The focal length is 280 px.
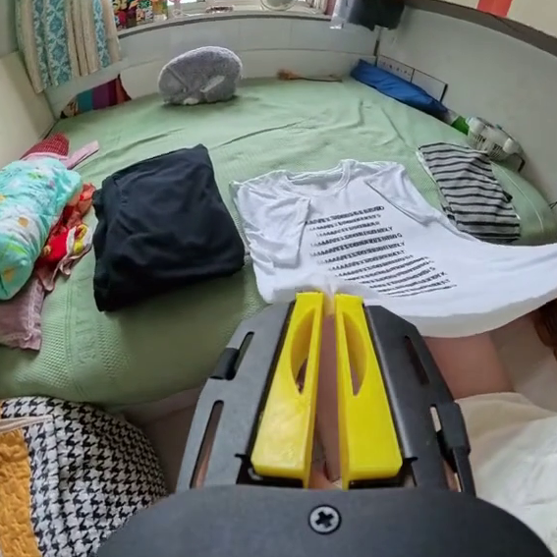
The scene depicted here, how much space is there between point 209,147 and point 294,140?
0.37 meters

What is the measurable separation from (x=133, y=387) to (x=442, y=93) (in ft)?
8.31

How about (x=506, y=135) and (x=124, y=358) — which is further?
(x=506, y=135)

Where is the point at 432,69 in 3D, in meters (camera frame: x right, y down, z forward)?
(1.104, -1.712, 1.614)

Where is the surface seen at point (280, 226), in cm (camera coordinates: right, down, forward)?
(0.3, -15.7, 83.2)

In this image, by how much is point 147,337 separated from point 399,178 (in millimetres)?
998

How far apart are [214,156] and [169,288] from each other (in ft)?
2.28

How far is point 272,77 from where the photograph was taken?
202.1 centimetres

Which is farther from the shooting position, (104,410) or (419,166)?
(419,166)

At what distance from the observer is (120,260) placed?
0.56 metres

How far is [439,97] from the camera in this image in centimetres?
165.7

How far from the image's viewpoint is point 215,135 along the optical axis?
4.094 ft

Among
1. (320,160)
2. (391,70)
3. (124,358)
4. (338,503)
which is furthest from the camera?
(391,70)

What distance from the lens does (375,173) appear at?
98.9cm

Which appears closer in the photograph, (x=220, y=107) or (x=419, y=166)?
(x=419, y=166)

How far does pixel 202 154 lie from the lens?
83.6 cm

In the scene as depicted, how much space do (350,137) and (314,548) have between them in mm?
1450

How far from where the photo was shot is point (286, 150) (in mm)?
1123

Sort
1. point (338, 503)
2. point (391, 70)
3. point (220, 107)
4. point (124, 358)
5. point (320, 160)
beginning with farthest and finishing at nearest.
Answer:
point (391, 70), point (220, 107), point (320, 160), point (124, 358), point (338, 503)

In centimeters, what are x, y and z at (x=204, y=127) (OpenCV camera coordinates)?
(-40.6, -78.4, 133.0)

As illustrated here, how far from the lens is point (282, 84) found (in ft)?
6.15

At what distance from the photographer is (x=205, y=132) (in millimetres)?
1282

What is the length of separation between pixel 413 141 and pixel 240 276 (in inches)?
46.63
